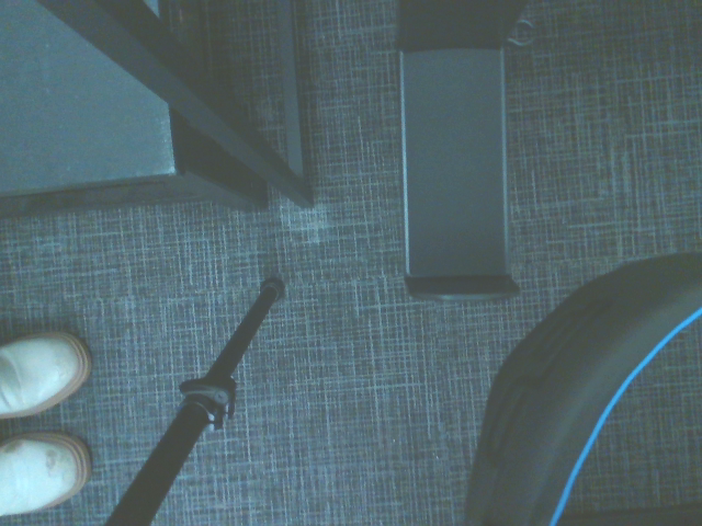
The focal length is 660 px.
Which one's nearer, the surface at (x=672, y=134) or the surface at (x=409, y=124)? That's the surface at (x=409, y=124).
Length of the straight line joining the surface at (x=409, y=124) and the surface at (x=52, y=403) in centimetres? They're about 84.2 centimetres apart.
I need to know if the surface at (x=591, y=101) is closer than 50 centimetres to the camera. no
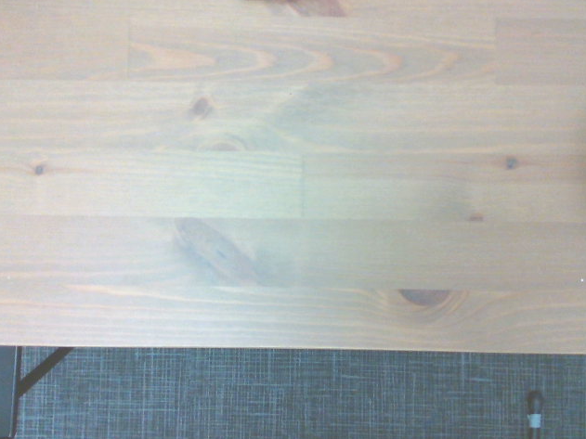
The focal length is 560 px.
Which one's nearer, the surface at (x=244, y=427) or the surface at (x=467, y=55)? That's the surface at (x=467, y=55).
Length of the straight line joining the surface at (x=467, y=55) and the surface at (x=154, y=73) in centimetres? They're about 20.8 centimetres apart.
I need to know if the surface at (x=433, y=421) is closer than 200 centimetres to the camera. yes
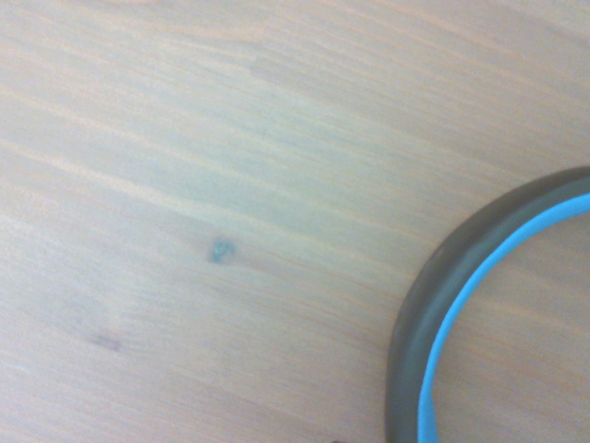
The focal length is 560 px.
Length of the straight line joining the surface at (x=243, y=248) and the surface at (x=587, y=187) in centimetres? They're about 9.5 centimetres apart.
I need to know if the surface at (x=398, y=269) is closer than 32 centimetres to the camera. yes
